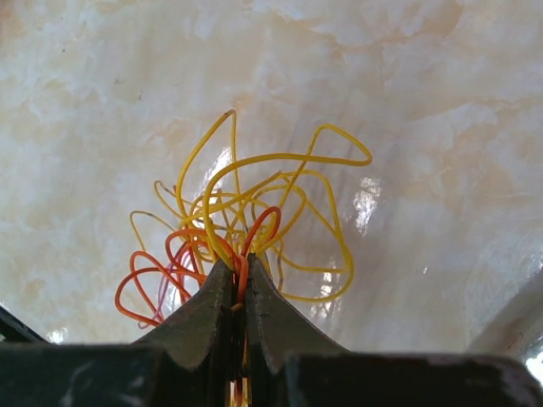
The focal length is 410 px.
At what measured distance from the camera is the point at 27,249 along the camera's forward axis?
305 mm

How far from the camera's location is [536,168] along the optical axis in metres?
0.188

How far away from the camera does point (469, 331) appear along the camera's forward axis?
196mm

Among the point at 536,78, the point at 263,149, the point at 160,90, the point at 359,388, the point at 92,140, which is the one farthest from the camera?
the point at 92,140

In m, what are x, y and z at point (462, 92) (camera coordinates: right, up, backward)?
(0.090, 0.053, -0.199)

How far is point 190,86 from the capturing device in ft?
0.834

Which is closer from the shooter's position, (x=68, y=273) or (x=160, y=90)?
(x=160, y=90)

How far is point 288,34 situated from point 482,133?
0.114 metres

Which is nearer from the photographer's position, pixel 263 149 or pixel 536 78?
pixel 536 78

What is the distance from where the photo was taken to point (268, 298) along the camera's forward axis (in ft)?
0.336

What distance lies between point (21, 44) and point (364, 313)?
1.039 feet

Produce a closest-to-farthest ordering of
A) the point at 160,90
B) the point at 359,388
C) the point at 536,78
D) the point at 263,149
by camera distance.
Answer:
the point at 359,388 → the point at 536,78 → the point at 263,149 → the point at 160,90

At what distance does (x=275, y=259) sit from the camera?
231 mm

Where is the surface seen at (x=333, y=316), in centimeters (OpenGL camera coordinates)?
(3.3, -6.0, -22.0)

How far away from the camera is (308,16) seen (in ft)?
0.746

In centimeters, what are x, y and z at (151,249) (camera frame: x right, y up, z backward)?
(-7.8, -3.0, -26.3)

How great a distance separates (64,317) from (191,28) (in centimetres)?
21.9

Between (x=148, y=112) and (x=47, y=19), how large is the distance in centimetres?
12.2

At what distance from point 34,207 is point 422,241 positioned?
27.2 centimetres

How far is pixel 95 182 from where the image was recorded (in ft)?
0.922

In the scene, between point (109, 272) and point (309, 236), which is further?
point (109, 272)

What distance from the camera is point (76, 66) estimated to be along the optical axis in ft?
0.949

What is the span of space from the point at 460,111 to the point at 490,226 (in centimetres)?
5.6
